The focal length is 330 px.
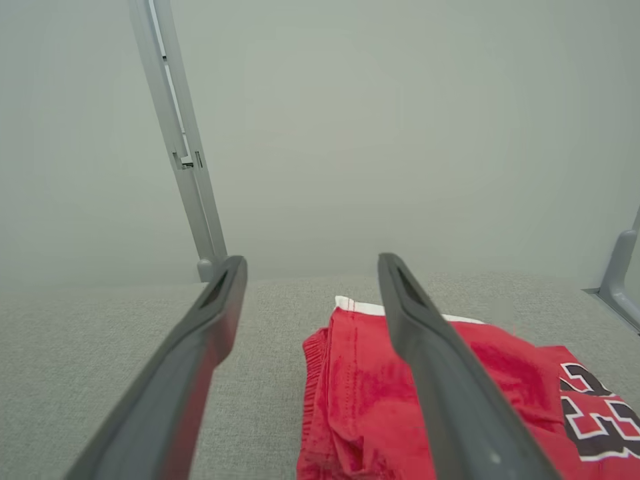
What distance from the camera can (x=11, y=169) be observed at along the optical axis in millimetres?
707

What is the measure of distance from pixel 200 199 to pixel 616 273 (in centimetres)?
98.3

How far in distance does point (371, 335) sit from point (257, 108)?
0.56 metres

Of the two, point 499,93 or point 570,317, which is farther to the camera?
point 499,93

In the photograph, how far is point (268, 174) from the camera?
28.06 inches

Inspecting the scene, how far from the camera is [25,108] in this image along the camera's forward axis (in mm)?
650

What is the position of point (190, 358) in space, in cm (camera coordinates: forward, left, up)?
(7.3, 3.0, -2.7)

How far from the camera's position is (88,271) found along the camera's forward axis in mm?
822

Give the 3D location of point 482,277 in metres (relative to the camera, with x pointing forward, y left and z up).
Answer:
(0.449, -0.215, -0.050)

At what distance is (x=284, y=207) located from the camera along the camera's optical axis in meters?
0.75

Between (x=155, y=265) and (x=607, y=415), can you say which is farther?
(x=155, y=265)

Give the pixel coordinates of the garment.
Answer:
(367, 394)

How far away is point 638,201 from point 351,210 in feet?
2.05

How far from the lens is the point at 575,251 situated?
0.79 m

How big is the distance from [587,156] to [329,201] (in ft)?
1.77

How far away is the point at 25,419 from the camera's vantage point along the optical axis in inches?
10.57

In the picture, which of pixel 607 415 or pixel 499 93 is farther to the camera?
pixel 499 93

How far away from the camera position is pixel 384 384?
0.693ft
